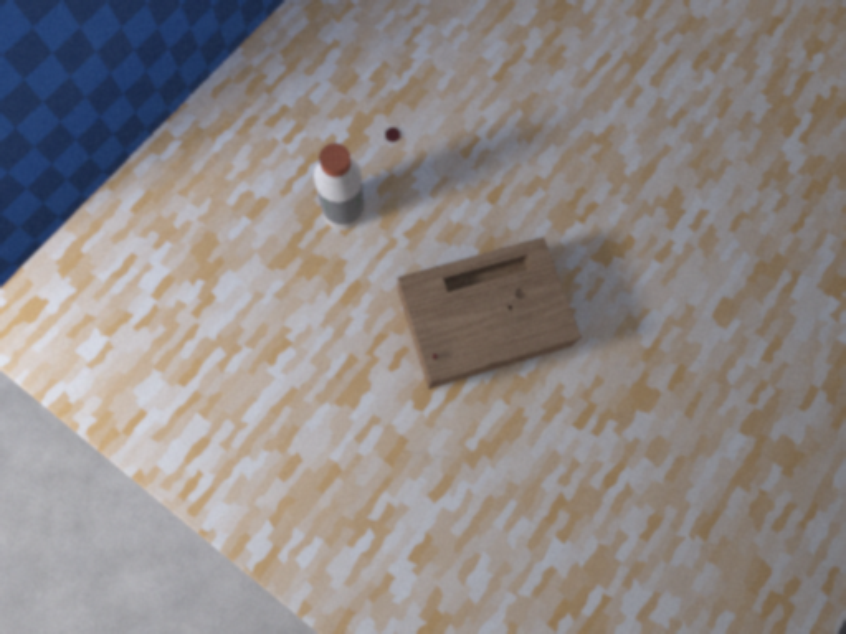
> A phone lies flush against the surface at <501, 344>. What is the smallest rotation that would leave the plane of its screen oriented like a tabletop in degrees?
0 deg
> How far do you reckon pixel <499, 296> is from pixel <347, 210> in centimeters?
18 cm
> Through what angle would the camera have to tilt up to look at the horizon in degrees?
74 deg
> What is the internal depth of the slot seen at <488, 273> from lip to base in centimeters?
2 cm
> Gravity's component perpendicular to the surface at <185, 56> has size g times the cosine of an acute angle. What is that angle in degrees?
90 deg
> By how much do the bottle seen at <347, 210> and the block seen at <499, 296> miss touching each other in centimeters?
9 cm
